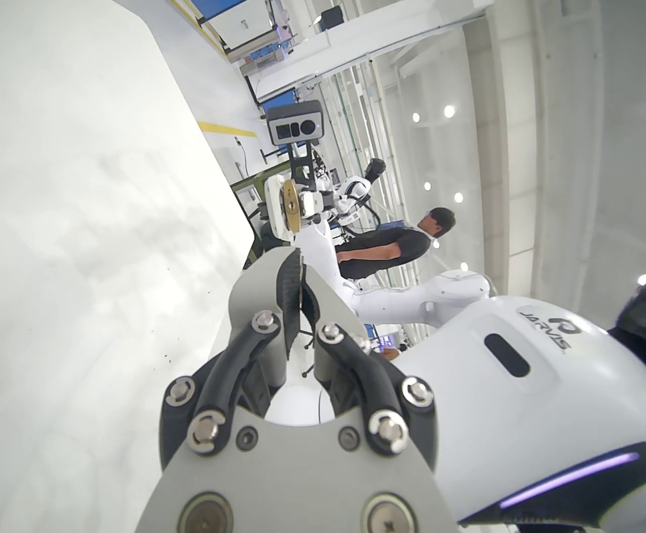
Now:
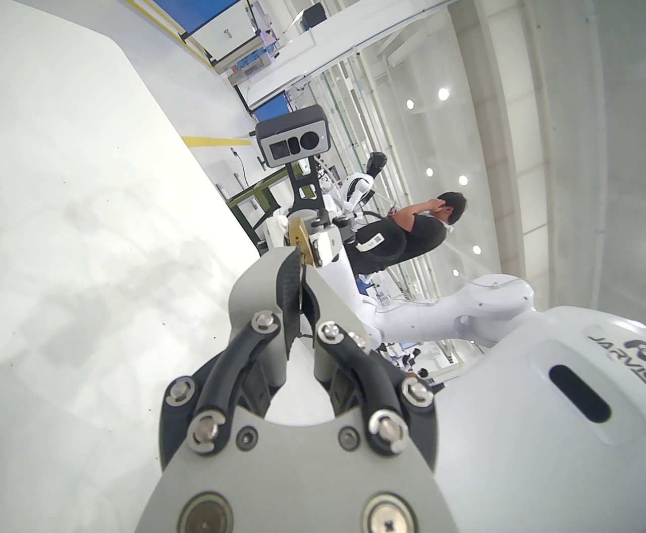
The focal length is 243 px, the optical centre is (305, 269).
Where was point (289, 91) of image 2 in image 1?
[299, 89]
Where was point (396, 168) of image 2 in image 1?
[396, 178]
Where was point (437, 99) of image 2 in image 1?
[443, 116]
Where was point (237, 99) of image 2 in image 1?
[247, 90]
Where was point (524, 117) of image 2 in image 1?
[521, 143]
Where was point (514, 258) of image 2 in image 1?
[498, 277]
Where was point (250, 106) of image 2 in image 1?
[258, 98]
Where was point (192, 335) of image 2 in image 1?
[190, 285]
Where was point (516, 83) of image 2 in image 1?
[518, 108]
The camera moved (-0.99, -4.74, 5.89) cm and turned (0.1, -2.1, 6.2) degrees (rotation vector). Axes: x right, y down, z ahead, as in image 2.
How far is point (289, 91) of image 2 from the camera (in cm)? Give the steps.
In image 1: (299, 89)
Lens distortion: small
With the camera's turn undone = (299, 89) rotated by (-0.1, 2.1, -6.2) degrees = (289, 91)
Disparity in x = 289 - 289 = 0 px, too small to triangulate
Depth ~ 513.0 cm
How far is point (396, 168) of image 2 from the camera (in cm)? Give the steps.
In image 1: (396, 178)
Lens distortion: small
With the camera's turn undone = (396, 178) rotated by (-0.1, 2.1, -6.2) degrees = (396, 167)
Disparity in y = 167 - 168 = -1 px, too small to triangulate
Depth ~ 530.8 cm
